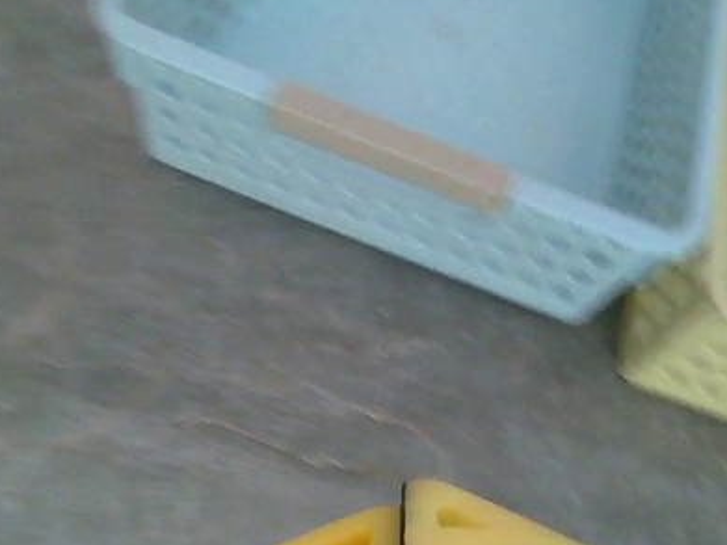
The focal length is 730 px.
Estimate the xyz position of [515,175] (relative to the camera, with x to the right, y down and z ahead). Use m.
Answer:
(0.048, -0.030, 0.225)

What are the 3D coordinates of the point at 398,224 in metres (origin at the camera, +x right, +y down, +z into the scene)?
(0.014, -0.018, 0.276)

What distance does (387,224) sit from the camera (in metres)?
0.280

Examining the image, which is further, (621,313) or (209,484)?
(621,313)

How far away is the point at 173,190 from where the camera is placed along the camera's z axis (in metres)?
0.301

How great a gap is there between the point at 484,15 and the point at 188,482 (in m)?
0.272

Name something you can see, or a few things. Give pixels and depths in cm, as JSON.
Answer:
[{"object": "blue basket", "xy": [395, 149], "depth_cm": 22.4}]

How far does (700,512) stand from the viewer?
0.276 metres

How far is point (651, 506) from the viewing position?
0.274 meters

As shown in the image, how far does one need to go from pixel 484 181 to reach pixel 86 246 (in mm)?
156

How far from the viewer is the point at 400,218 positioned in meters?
0.273

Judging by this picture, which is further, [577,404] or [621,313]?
[621,313]

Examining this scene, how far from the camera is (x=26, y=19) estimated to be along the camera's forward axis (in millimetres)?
329

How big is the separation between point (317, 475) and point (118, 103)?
0.586 ft

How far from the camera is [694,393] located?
0.282m

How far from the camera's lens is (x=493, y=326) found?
0.978 ft

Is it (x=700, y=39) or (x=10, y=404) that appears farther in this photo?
(x=700, y=39)

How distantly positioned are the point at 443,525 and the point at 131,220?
24.2 cm
